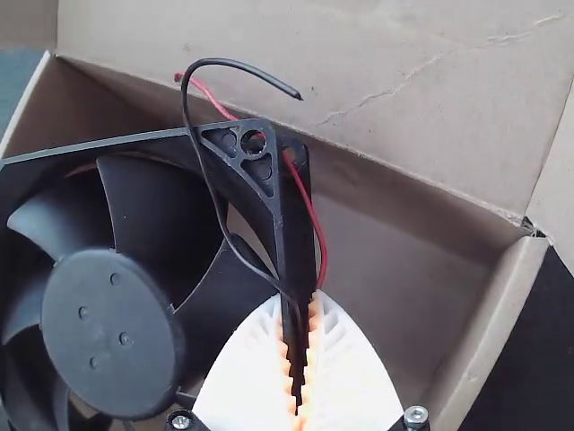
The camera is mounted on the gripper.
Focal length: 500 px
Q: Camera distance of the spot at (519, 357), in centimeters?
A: ~17.2 cm.
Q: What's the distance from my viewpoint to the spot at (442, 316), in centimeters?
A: ~18.5 cm.
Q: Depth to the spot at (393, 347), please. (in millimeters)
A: ~189 mm.
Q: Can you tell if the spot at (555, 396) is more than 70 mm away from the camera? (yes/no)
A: Yes.
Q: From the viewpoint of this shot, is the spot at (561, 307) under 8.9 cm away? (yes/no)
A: No.
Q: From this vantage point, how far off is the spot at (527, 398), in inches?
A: ~6.6 in.
